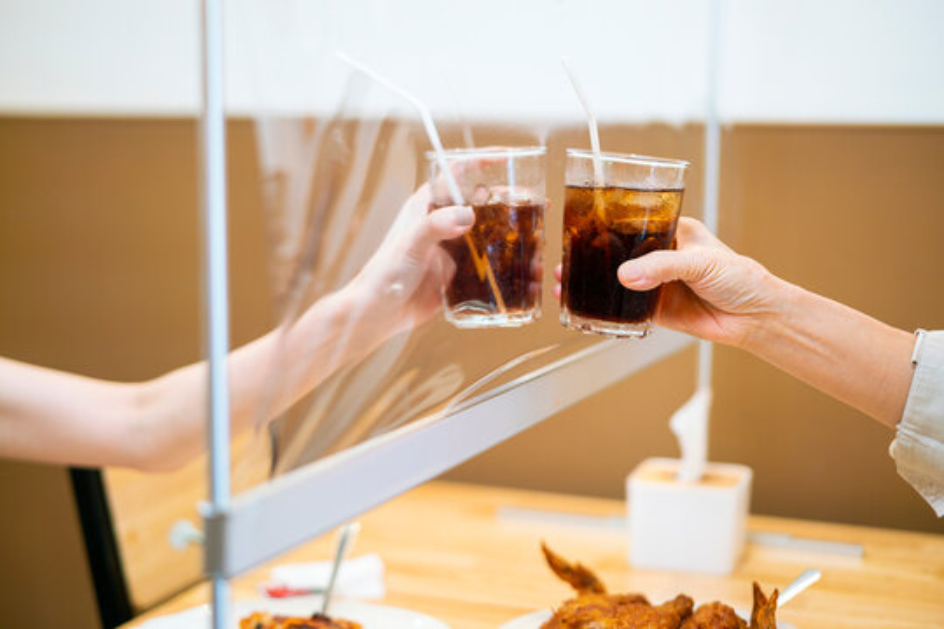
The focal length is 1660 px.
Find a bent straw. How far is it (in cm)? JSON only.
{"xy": [443, 166], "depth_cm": 102.3}
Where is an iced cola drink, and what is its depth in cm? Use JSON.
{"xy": [614, 238], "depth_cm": 109.3}
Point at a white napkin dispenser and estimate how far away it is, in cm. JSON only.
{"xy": [687, 516], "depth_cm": 149.7}
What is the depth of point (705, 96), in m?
1.60
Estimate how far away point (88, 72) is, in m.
1.94
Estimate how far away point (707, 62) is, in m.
1.59
